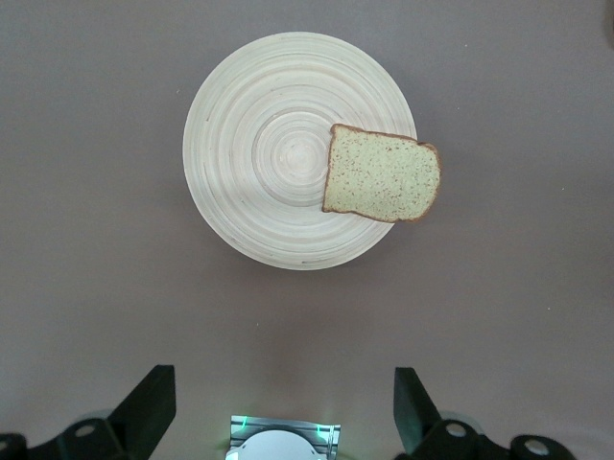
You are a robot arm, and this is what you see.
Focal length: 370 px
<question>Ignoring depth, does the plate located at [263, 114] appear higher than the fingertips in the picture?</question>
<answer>Yes.</answer>
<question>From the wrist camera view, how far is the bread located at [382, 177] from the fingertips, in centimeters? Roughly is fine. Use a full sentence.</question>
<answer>The bread located at [382, 177] sits 35 cm from the gripper's fingertips.</answer>
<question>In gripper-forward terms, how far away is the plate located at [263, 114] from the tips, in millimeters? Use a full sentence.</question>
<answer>Depth-wise, along the approach, the plate located at [263, 114] lies in front of the fingers by 338 mm.</answer>
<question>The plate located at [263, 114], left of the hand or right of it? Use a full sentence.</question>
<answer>To center on the plate located at [263, 114], the arm must translate left.</answer>
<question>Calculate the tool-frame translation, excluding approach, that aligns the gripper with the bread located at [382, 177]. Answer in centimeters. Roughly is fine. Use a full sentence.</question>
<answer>To center the bread located at [382, 177] on the tool axis, the gripper moves 10 cm to the right and 11 cm up.</answer>
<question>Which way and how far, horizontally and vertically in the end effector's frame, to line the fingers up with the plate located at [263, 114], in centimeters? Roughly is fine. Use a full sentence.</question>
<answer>The sideways and vertical offset from the gripper's axis to the plate located at [263, 114] is 5 cm to the left and 19 cm up.</answer>
